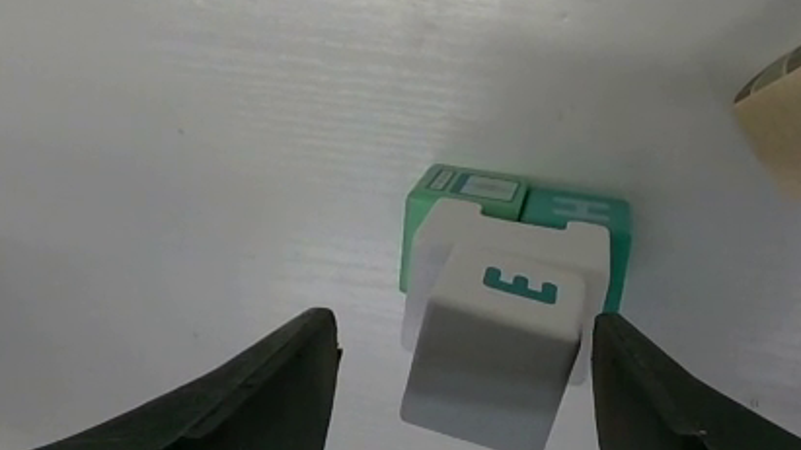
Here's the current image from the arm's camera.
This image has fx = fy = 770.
If the picture loses rows of pixels from its bottom, does the teal-green block seen at column 548, row 207 outlast the white block seen at column 501, row 326? yes
If the white block seen at column 501, row 326 and the teal-green block seen at column 548, row 207 were lined up directly in front of the lens without changing how far each is from it, which would be at least partly hidden, the teal-green block seen at column 548, row 207 or the white block seen at column 501, row 326? the teal-green block
If you guide a person facing the camera toward the teal-green block seen at column 548, row 207 by clock directions, with 12 straight ahead, is it closer to 9 o'clock or 3 o'clock? 9 o'clock
